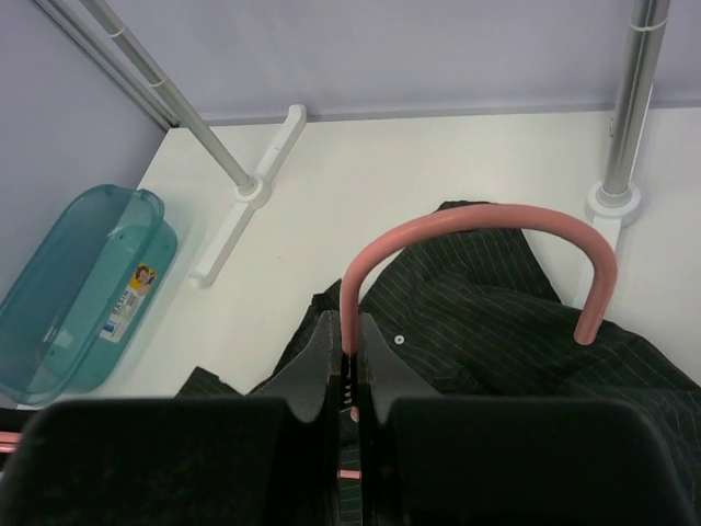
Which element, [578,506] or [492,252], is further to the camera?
[492,252]

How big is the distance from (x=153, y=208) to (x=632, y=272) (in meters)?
0.68

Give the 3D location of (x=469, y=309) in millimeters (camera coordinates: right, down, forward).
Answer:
(124, 45, 467)

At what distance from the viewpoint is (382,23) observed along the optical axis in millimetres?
585

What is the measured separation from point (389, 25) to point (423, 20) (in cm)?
4.8

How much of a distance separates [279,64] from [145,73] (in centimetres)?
26.4

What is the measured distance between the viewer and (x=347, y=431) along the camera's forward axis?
484 millimetres

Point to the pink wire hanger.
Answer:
[482, 212]

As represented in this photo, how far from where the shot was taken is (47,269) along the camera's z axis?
753mm

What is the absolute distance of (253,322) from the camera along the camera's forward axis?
622mm

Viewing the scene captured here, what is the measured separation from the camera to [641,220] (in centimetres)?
49.7

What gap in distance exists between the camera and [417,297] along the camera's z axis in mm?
498

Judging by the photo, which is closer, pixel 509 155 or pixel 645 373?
pixel 645 373

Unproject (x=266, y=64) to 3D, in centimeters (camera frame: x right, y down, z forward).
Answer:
(-14.8, -34.3, 71.7)

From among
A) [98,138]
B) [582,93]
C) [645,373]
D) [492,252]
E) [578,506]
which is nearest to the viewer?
[578,506]

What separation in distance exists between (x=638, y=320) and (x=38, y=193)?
0.93 metres

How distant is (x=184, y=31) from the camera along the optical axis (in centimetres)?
69.9

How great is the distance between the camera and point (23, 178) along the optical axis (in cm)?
72.2
